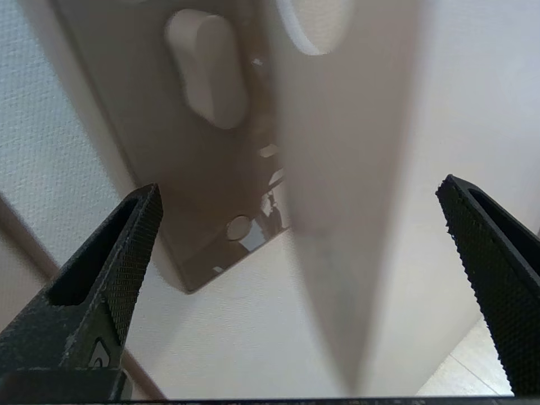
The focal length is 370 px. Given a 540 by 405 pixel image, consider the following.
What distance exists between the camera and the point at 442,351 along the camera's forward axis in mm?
836

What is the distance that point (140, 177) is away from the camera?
0.528 ft

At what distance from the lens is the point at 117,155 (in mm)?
151

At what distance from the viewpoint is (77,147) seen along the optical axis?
140mm

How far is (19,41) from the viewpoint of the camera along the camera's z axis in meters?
0.113

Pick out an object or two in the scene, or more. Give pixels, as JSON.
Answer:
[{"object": "sign", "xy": [336, 185]}]

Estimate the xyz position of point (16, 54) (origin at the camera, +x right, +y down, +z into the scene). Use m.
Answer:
(-0.079, -0.046, 0.114)

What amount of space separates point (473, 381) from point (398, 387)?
0.251 meters

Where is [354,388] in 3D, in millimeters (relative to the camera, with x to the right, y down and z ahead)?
(129, 285, 552)

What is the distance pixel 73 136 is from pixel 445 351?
951 millimetres

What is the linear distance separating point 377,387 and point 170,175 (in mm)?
630

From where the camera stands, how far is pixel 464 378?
0.858m

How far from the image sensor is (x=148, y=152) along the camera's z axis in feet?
0.518

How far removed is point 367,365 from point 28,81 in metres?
0.550

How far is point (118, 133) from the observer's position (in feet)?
0.479
